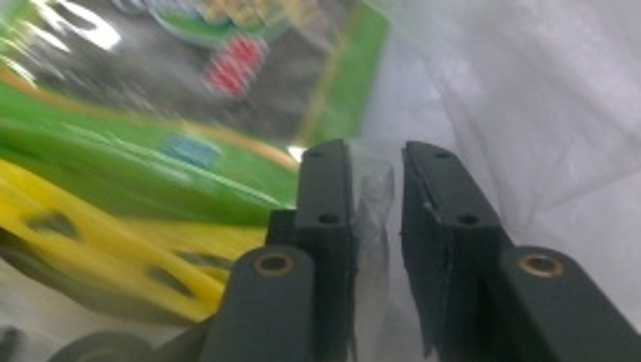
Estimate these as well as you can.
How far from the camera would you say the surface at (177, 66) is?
About 13.6 cm from the camera.
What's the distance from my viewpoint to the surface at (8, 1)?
About 16.6 cm from the camera.
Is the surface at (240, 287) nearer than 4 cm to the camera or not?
No.
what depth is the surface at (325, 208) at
Around 7.6 cm.
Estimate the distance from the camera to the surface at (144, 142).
Roughly 12.4 cm from the viewpoint.
